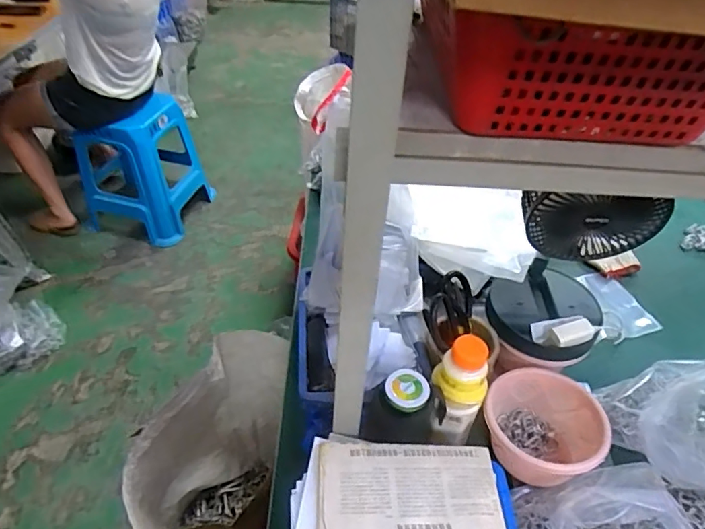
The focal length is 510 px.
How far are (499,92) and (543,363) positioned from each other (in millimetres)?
515

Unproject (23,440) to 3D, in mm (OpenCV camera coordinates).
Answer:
(-922, 494, 1444)

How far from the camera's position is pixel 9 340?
1.608 meters

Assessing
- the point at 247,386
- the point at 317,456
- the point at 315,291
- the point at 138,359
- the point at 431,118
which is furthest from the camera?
the point at 138,359

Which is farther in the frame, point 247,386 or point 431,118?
point 247,386

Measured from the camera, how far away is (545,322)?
708mm

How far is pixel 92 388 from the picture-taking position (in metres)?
1.580

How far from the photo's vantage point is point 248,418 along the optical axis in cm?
118.6

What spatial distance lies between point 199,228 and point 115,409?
0.860 metres

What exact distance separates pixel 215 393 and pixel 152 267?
1.057 m

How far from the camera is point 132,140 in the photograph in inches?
73.83

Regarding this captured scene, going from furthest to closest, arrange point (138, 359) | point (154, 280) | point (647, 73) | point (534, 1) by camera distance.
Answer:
point (154, 280), point (138, 359), point (647, 73), point (534, 1)

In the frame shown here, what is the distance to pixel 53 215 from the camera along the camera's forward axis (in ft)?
6.778

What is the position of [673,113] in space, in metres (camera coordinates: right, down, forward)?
(0.205, -0.097, 0.318)

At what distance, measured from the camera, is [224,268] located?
6.463 ft

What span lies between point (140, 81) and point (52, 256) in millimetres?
762

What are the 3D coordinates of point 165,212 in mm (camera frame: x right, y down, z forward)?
(-727, -203, 1989)

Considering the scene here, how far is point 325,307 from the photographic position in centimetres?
75.4

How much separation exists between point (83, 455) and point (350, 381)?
4.046 ft

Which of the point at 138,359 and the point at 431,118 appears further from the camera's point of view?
the point at 138,359

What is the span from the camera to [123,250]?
6.625 feet

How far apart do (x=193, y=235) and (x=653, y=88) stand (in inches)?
78.82

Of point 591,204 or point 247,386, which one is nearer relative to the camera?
point 591,204
